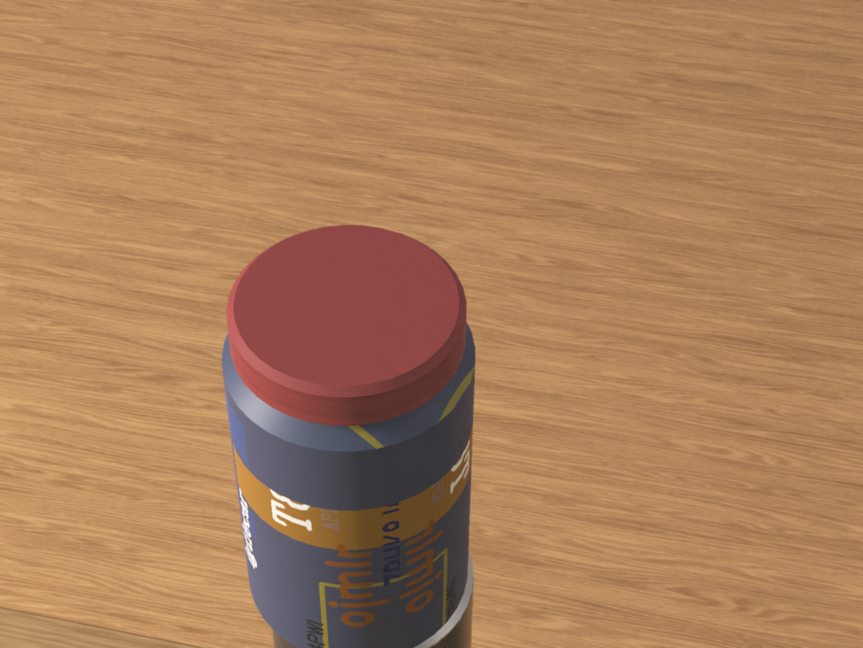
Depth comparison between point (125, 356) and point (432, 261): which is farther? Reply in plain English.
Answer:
Point (125, 356) is the farther one.
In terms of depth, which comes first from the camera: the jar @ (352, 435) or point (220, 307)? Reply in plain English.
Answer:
the jar @ (352, 435)
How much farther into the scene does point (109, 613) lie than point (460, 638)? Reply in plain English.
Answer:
Point (109, 613) is farther by 1005 mm.
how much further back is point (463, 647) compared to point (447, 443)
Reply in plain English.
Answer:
Looks like 93 mm.
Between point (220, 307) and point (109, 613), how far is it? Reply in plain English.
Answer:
Close to 400 mm.
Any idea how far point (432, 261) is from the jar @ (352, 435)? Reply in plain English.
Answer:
That's roughly 54 mm.
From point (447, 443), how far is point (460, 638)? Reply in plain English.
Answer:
They're about 109 mm apart.
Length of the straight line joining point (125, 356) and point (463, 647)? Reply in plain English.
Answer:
approx 1266 mm
